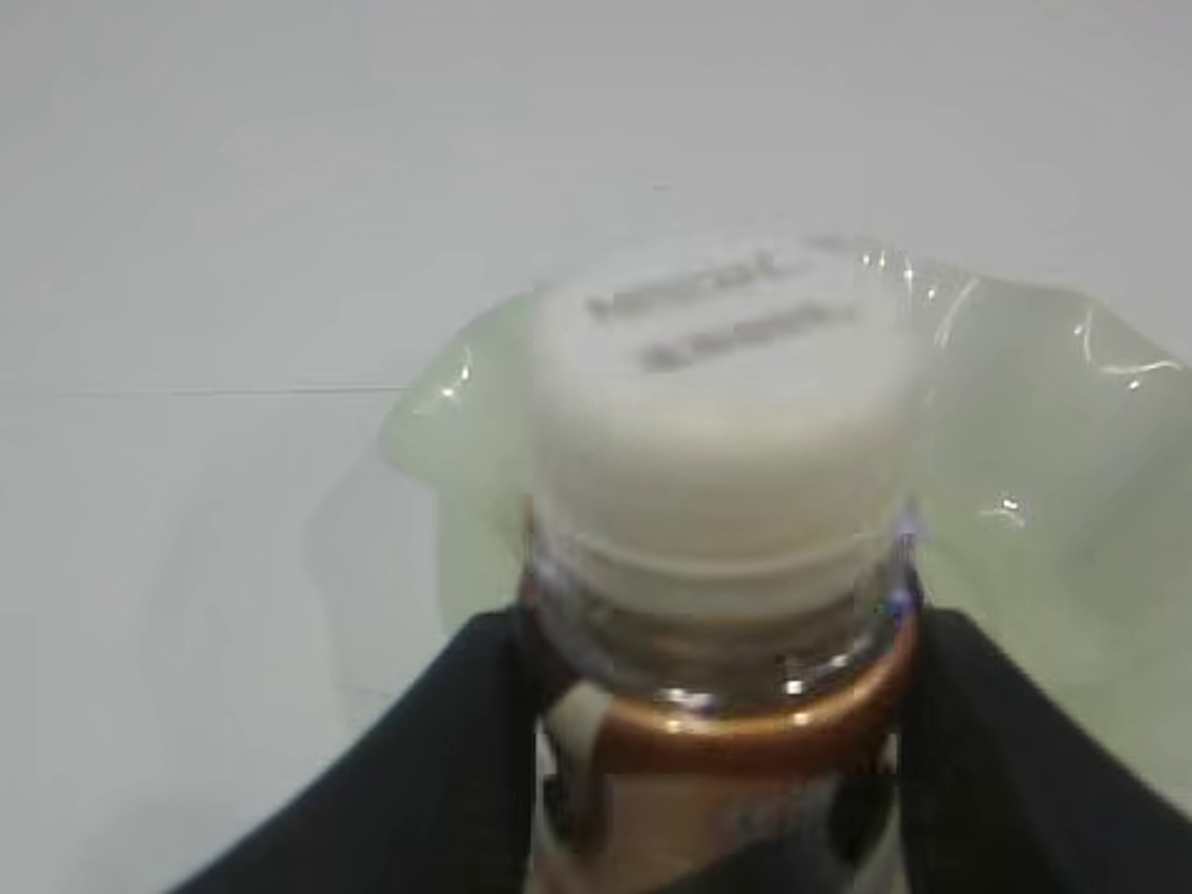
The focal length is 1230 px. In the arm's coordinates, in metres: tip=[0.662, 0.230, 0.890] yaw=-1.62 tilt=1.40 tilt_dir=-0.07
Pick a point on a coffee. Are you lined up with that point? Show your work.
Coffee: pixel (724, 414)
Spot straight below the gripper: (719, 698)
Gap right in the image ≈ -0.005 m
Gap up in the image ≈ -0.016 m, after correcting for the viewing angle (in raw pixels, the point is above the landing spot)
Image right, in the arm's axes = (cos(yaw), sin(yaw)) = (cos(-1.62), sin(-1.62)) = (-0.049, -0.999)
Image up, in the arm's axes = (-sin(yaw), cos(yaw)) = (0.999, -0.049)
Move = gap right * image right + gap up * image up = -0.005 * (-0.049, -0.999) + (-0.016) * (0.999, -0.049) = (-0.016, 0.006) m
Target = tip + move = (0.662, 0.230) + (-0.016, 0.006) = (0.646, 0.236) m
Length of the move = sqrt((-0.016)^2 + 0.006^2) = 0.017 m
Lined up (within 0.02 m)? 0.017 < 0.02, so yes
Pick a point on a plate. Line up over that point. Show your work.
Plate: pixel (1145, 376)
Spot straight below the gripper: (719, 698)
Gap right in the image ≈ 0.128 m
Gap up in the image ≈ 0.205 m
Image right, in the arm's axes = (cos(yaw), sin(yaw)) = (cos(-1.62), sin(-1.62)) = (-0.049, -0.999)
Image up, in the arm's axes = (-sin(yaw), cos(yaw)) = (0.999, -0.049)
Move = gap right * image right + gap up * image up = 0.128 * (-0.049, -0.999) + 0.205 * (0.999, -0.049) = (0.199, -0.138) m
Target = tip + move = (0.662, 0.230) + (0.199, -0.138) = (0.861, 0.092) m
Length of the move = sqrt(0.199^2 + (-0.138)^2) = 0.242 m
Already lined up (within 0.02 m)? 0.242 >= 0.02, so no
